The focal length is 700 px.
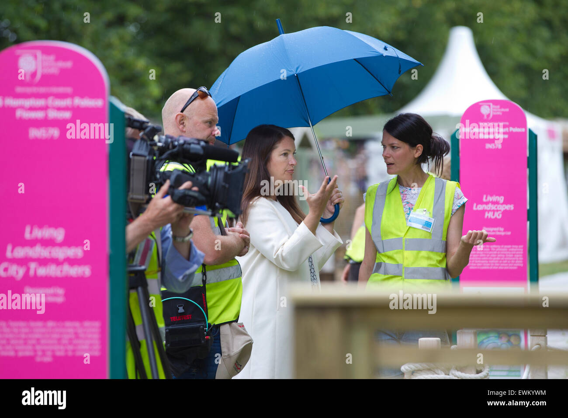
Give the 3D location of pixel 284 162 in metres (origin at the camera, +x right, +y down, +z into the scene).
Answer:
(0.00, -0.25, 3.82)

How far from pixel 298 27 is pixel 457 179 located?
12160mm

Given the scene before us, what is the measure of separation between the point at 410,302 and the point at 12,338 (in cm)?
134

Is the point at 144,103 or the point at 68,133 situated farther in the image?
the point at 144,103

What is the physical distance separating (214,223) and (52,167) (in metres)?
1.27

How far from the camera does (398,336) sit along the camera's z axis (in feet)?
12.2

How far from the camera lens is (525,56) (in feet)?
70.4

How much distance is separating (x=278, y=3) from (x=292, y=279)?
13.4 metres

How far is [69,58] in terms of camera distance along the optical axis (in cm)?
234

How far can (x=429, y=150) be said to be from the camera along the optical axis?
4074 millimetres

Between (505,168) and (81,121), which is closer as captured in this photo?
(81,121)

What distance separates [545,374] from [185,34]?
43.8 ft

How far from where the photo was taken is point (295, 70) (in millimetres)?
3842

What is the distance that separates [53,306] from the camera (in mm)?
2359

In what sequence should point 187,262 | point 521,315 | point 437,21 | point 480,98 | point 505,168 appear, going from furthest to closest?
point 437,21 > point 480,98 > point 505,168 > point 187,262 > point 521,315

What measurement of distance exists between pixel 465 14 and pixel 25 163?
20327 mm

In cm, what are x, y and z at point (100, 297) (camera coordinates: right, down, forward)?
(-62, 30, 236)

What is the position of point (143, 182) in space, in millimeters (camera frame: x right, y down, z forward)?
(-509, -94, 2514)

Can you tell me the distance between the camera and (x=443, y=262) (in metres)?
3.86

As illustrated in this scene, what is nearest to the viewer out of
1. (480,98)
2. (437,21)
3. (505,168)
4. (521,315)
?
(521,315)

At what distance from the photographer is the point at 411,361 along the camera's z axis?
2.16 metres

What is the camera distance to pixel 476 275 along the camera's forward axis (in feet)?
16.5

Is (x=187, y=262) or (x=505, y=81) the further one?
(x=505, y=81)
